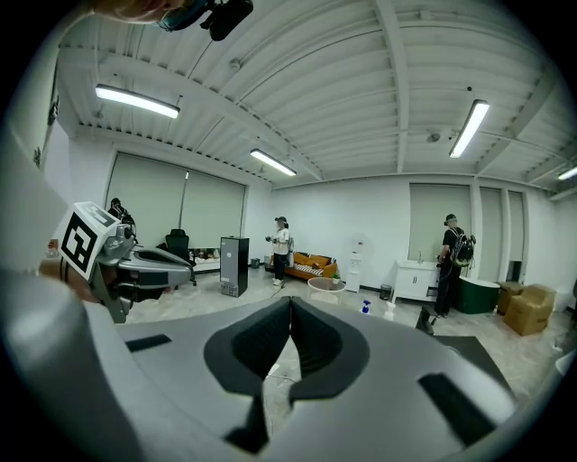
### Who's closer to the camera, the spot at pixel 300,275 or the spot at pixel 236,108?
the spot at pixel 236,108

### Could you estimate how far the spot at pixel 228,232 is from the camera? [m] Roughly is fine.
4.1 m

### I need to know: is the spot at pixel 271,123 nearer the camera than the spot at pixel 258,255 is?
yes

### I want to know how far the spot at pixel 387,258 is from the camera. [m] Roughly is fine.
2.8 m

### depth from camera for the spot at pixel 397,143
[m] Roughly is fine.
1.9 m

### Estimate the distance that separates the spot at pixel 271,123 and the spot at pixel 387,258. [m] Roughly is fine.
3.7 m

### need distance the spot at pixel 236,108 to the spot at pixel 397,143
[m] Roughly is fine.
2.8 m

